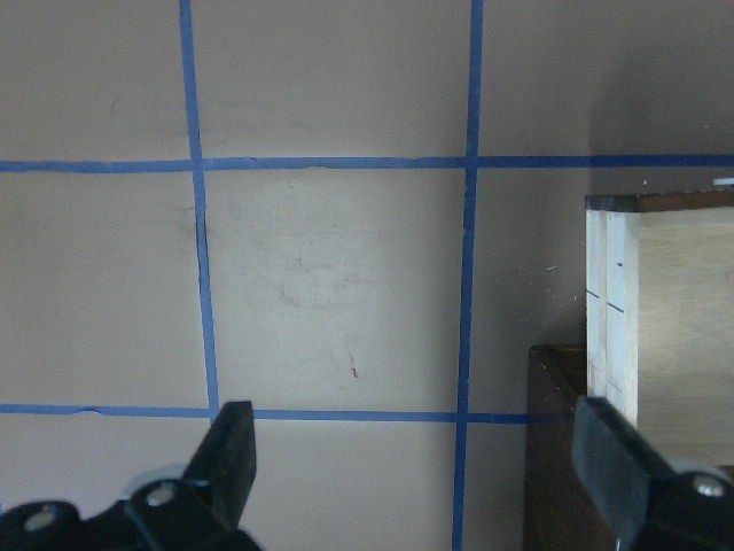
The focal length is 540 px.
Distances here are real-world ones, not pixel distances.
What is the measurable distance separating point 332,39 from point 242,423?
1.277ft

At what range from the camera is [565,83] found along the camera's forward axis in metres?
0.443

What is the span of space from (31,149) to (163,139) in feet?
0.400

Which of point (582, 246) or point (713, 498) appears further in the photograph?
point (582, 246)

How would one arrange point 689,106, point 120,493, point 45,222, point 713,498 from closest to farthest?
point 713,498 → point 689,106 → point 45,222 → point 120,493

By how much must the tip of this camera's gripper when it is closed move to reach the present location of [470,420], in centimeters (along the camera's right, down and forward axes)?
(7.9, 10.1, 35.3)

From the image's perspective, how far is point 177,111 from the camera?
0.464 m

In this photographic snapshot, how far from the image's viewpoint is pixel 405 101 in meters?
0.452

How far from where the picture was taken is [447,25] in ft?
1.437

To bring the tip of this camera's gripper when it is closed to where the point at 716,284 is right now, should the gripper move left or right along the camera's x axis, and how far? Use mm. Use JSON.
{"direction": "right", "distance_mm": 210}

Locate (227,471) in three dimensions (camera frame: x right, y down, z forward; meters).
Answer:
(-0.033, 0.044, 0.119)

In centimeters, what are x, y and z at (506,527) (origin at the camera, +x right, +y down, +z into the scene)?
(13.0, 25.3, 53.5)

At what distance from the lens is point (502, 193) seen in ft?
1.526

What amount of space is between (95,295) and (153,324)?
5.9cm

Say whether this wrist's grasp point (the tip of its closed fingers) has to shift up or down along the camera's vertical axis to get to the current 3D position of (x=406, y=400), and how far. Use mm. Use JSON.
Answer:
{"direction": "down", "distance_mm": 81}

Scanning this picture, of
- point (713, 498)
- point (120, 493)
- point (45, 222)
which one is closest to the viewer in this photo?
point (713, 498)

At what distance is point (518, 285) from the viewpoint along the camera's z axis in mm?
482

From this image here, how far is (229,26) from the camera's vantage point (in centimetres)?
44.7

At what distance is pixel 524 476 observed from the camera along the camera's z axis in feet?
1.707

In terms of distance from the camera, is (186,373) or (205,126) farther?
(186,373)

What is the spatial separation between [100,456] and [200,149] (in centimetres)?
32.6

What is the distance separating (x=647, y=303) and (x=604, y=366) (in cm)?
5.4

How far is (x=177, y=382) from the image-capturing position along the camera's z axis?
1.703ft

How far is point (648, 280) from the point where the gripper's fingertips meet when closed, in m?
0.256

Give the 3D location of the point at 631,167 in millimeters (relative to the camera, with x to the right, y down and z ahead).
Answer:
(216, -91, 454)

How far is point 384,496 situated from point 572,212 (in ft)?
1.070
